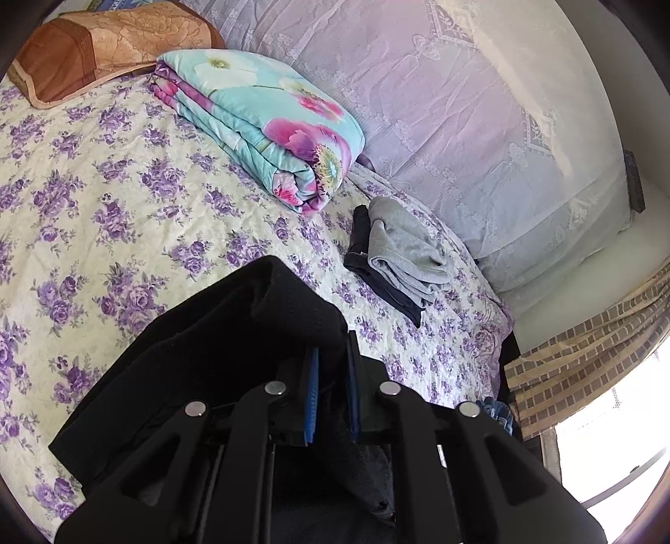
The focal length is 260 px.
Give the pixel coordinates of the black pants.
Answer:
(201,347)

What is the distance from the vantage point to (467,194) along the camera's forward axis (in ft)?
2.412

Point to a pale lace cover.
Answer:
[460, 104]

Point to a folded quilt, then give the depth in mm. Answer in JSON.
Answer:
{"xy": [260, 121], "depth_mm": 351}

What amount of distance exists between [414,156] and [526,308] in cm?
89.2

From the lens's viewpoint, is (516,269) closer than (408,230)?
No

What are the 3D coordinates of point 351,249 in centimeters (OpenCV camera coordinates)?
(4.0, -5.3, 51.7)

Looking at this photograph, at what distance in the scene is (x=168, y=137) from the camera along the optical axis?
0.951 ft

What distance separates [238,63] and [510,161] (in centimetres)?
83.2

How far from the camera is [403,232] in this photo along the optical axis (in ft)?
1.708

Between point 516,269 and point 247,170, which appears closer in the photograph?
point 247,170

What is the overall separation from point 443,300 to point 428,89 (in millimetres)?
664

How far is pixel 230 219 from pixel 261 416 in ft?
0.998

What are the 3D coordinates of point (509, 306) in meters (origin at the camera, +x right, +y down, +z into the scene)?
(0.839, 0.149, 0.996)

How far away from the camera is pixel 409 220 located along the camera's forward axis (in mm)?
558

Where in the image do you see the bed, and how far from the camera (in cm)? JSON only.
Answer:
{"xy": [125, 176], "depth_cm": 21.6}

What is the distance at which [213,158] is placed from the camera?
1.132ft

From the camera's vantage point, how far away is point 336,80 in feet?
1.922

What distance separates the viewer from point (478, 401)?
672mm

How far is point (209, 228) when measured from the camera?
11.42 inches

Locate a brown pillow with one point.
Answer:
[96,45]

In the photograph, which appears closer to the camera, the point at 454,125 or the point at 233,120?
the point at 233,120
